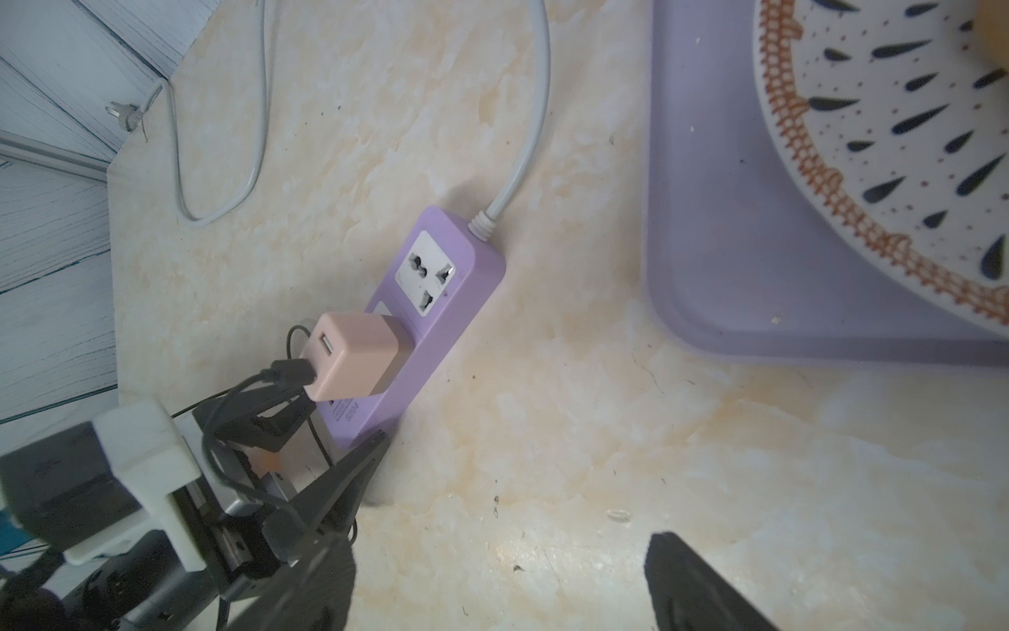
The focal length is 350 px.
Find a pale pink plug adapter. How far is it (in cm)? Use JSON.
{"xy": [354, 354], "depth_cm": 17.0}
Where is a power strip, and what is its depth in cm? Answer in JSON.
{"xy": [475, 278], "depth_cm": 18.7}
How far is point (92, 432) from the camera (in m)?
0.136
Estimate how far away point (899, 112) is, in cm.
11.1
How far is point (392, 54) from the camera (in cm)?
25.3
